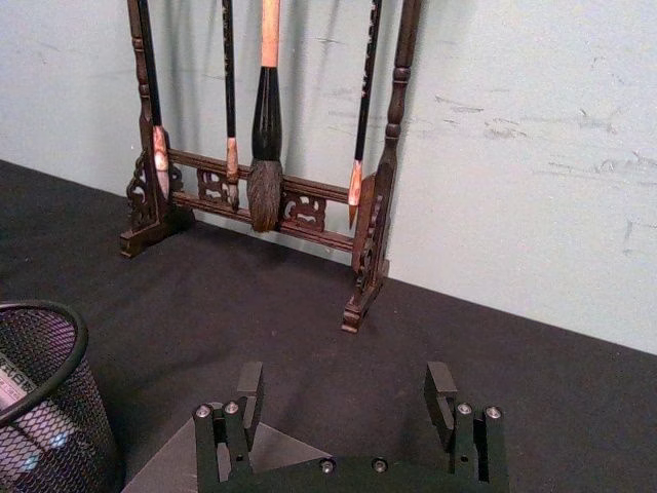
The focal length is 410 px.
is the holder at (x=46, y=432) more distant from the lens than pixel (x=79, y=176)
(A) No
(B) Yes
(A)
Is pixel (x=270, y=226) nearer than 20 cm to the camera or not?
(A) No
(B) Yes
(A)
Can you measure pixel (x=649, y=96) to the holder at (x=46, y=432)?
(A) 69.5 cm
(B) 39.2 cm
(B)
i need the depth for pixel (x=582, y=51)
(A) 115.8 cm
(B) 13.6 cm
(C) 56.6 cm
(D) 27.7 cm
(D)
